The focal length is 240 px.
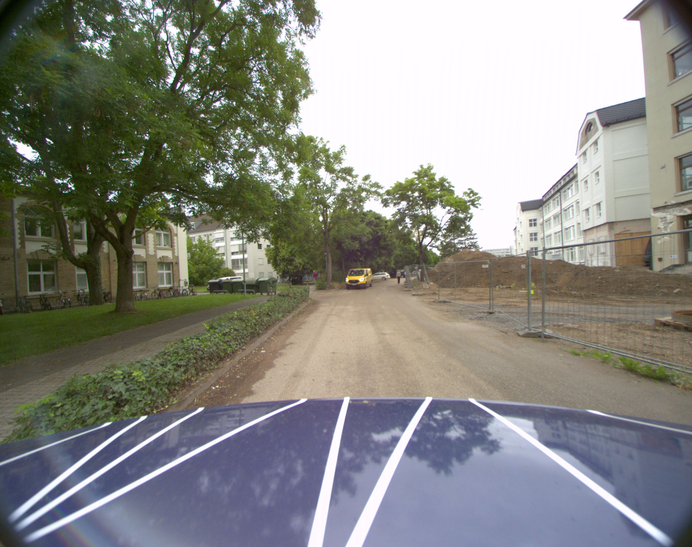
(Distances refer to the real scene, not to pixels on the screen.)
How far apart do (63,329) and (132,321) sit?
161 cm

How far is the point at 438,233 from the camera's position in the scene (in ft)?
67.3

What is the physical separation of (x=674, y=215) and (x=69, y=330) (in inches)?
1350

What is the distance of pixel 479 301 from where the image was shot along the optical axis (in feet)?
41.0

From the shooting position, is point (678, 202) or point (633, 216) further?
point (633, 216)

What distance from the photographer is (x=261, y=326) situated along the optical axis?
19.4ft

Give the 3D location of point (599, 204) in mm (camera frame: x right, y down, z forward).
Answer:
(31325, -8913, 30218)

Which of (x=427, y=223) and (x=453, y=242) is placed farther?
(x=453, y=242)

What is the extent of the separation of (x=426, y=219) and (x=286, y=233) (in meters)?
16.2

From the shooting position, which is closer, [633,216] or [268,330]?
[268,330]

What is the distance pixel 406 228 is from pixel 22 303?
1181 inches

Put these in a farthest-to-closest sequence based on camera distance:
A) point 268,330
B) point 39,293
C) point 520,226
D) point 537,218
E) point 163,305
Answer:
1. point 520,226
2. point 537,218
3. point 39,293
4. point 163,305
5. point 268,330

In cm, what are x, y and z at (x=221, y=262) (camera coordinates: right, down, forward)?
(-2028, -222, 3932)

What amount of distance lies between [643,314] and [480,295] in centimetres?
713

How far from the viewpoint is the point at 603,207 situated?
28612 mm

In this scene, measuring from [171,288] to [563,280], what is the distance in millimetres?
29955

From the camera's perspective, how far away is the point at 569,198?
46785mm

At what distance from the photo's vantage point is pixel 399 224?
2514cm

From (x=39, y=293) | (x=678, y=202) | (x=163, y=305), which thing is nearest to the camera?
(x=163, y=305)

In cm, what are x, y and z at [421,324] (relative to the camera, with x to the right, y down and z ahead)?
(242, 158, 796)

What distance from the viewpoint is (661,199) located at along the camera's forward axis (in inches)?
717

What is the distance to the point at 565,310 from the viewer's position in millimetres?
9416

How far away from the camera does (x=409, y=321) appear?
843 centimetres
